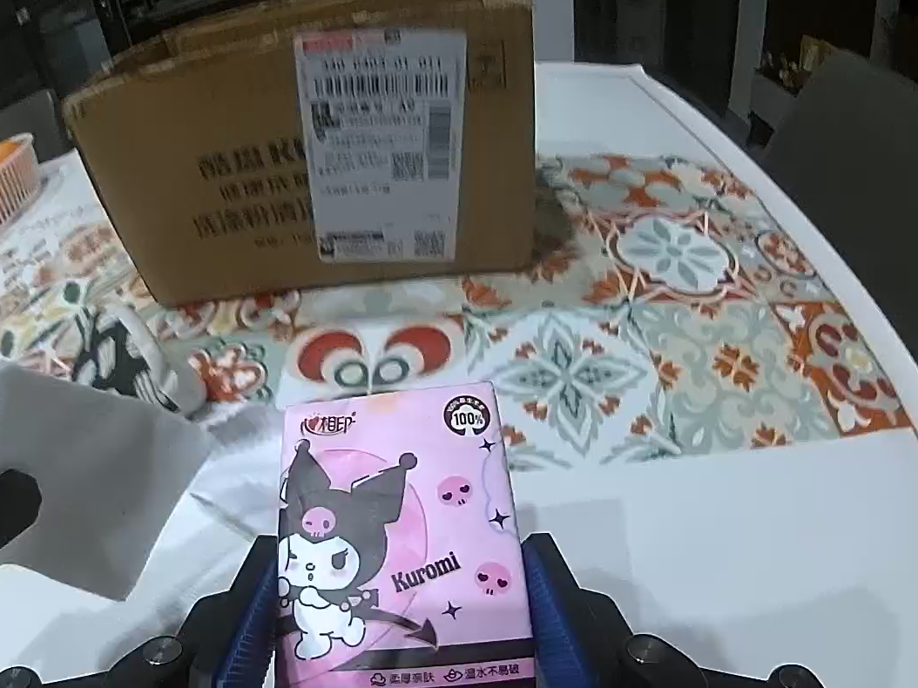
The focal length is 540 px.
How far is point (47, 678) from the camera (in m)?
0.172
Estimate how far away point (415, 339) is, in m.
0.269
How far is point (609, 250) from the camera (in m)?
0.299
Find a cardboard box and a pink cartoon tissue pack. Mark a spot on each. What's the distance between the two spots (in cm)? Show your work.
Cardboard box: pixel (187, 137), depth: about 22.3 cm
Pink cartoon tissue pack: pixel (401, 569), depth: about 10.5 cm
Difference across the image: about 19.3 cm
Depth difference = 22.3 - 10.5 = 11.8 cm
Distance = sqrt(difference across the image^2 + depth difference^2) = sqrt(19.3^2 + 11.8^2) = 22.6 cm
